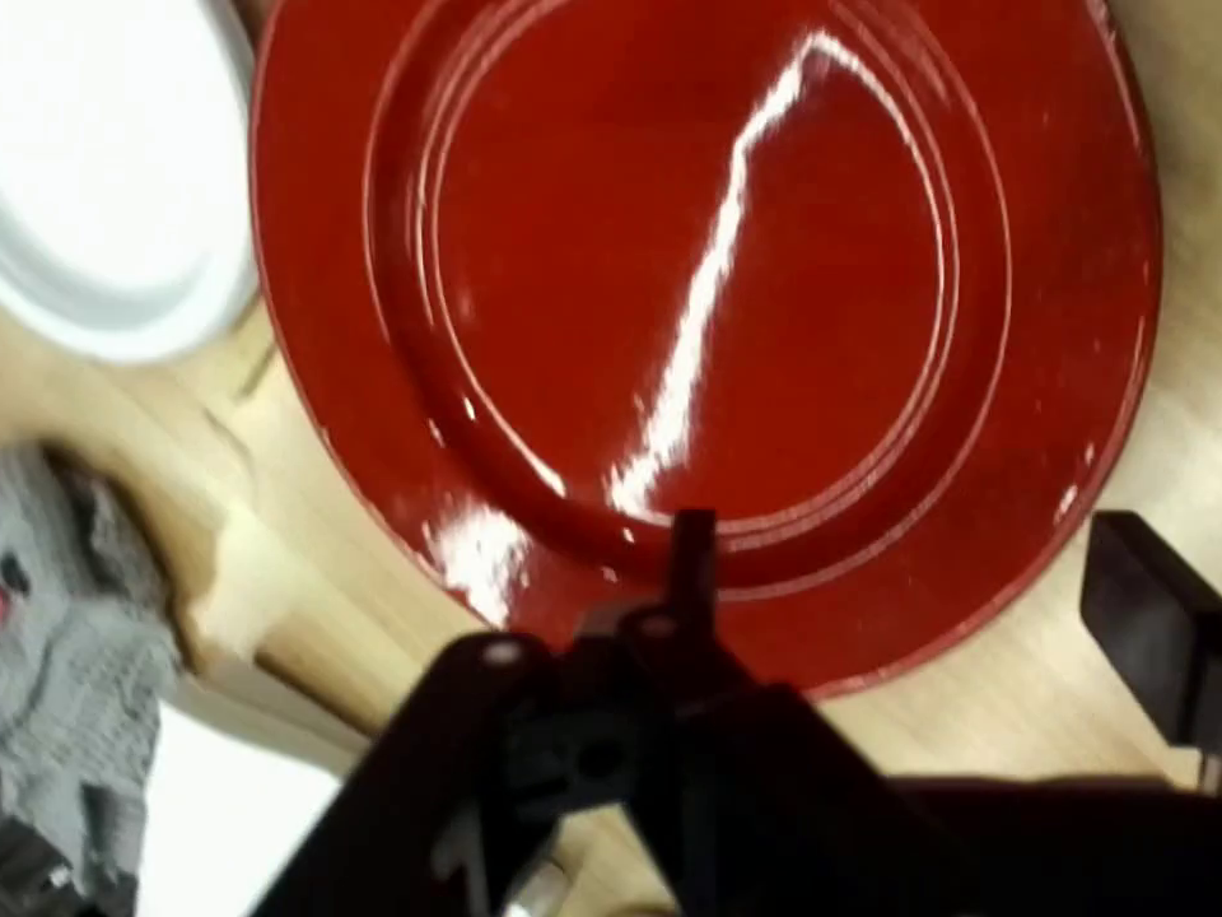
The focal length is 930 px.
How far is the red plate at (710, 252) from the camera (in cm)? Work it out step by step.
Physical span ≈ 25.6 cm
Edges: (283, 345), (1150, 345)
Span in pixels = 1150 − 283 = 867 px
Distance = focal length × physical span ÷ span in pixels = 930 × 25.6 ÷ 867 = 27.5 cm
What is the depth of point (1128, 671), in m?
0.151
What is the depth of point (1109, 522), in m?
0.159
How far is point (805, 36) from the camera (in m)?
0.239
